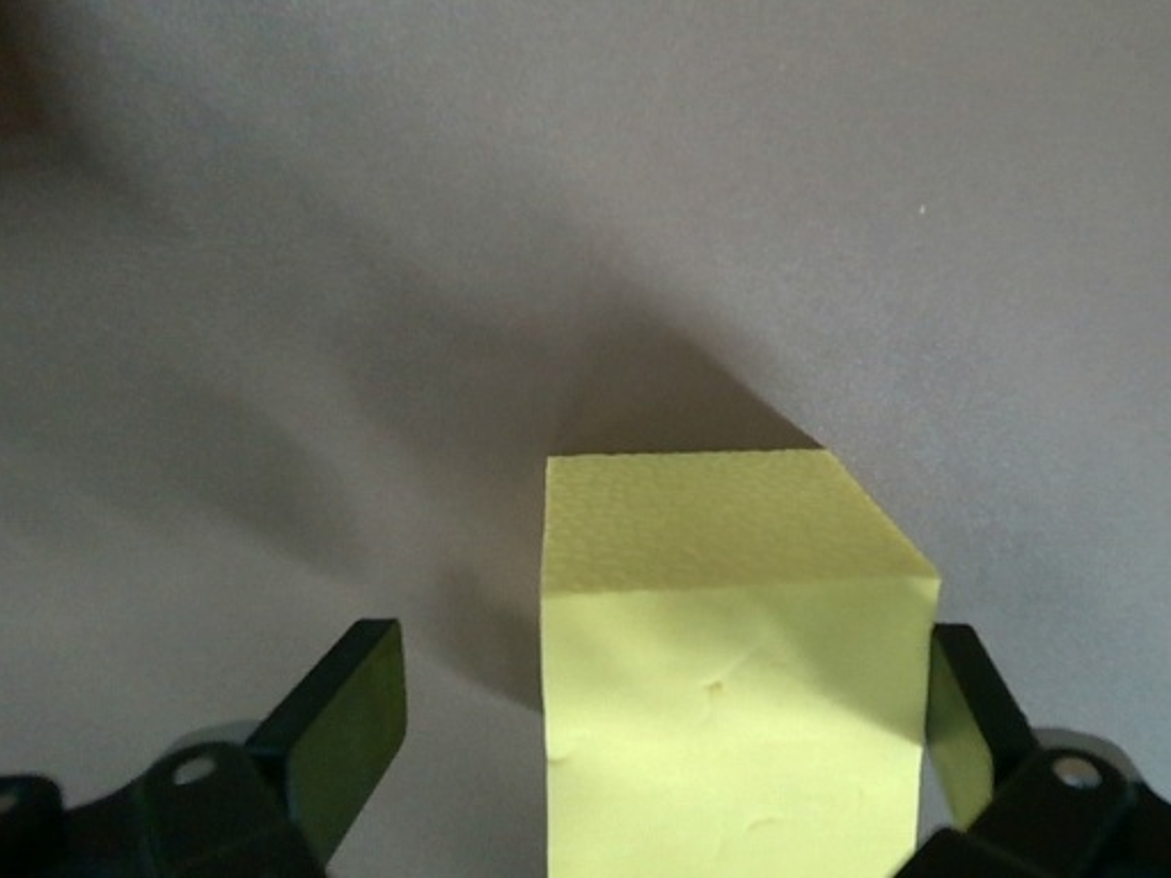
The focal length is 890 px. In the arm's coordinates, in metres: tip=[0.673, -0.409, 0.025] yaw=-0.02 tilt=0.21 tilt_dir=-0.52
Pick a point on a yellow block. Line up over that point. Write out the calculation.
Yellow block: at (736, 695)
Where the gripper would land: (664, 673)
Offset right in the image: about 0.008 m
Offset up in the image: about 0.014 m, after correcting for the viewing angle (in raw pixels, the point is below the landing spot)
Image right, in the arm's axes = (cos(yaw), sin(yaw)) = (cos(-0.02), sin(-0.02)) = (1.000, -0.020)
Image up, in the arm's axes = (-sin(yaw), cos(yaw)) = (0.020, 1.000)
Move = offset right * image right + offset up * image up = 0.008 * (1.000, -0.020) + 0.014 * (0.020, 1.000) = (0.008, 0.014) m
Goal = tip + move = (0.673, -0.409) + (0.008, 0.014) = (0.681, -0.395) m
Distance to move = sqrt(0.008^2 + 0.014^2) = 0.016 m
Lined up already (within 0.02 m)? 0.016 < 0.02, so yes
